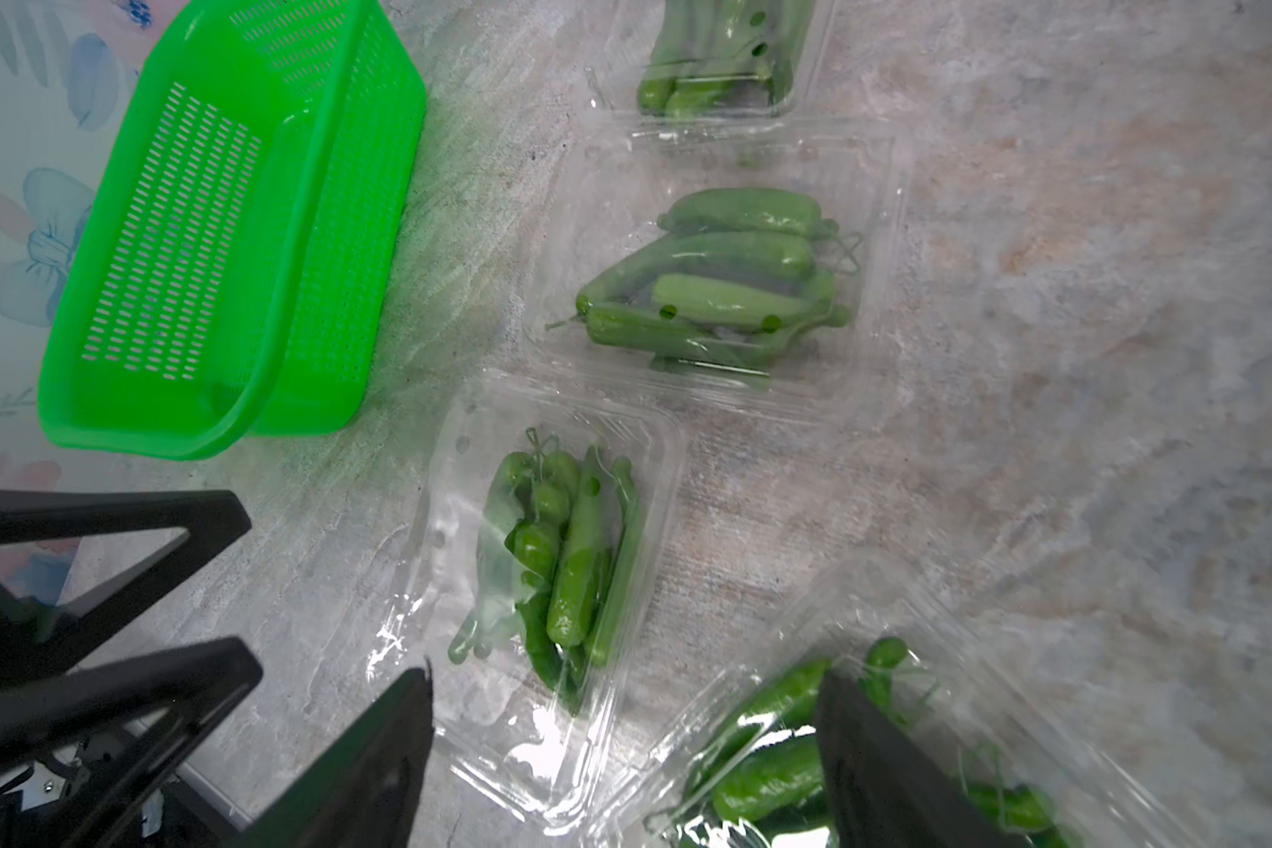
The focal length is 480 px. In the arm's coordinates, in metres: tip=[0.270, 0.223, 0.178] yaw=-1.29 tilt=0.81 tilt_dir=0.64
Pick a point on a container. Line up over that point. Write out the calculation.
Container: at (834, 160)
Where the gripper would land: (746, 619)
Offset right in the image: about 0.068 m
Offset up in the image: about 0.240 m
Image right, in the arm's axes = (cos(yaw), sin(yaw)) = (cos(-1.29), sin(-1.29)) = (0.277, -0.961)
Image up, in the arm's axes = (-sin(yaw), cos(yaw)) = (0.961, 0.277)
Move = offset right * image right + offset up * image up = 0.068 * (0.277, -0.961) + 0.240 * (0.961, 0.277) = (0.249, 0.001) m
New position = tip + move = (0.270, 0.223) + (0.249, 0.001) = (0.519, 0.224) m
Length of the move = sqrt(0.249^2 + 0.001^2) = 0.249 m
Lined up already (within 0.02 m)? 0.249 >= 0.02, so no
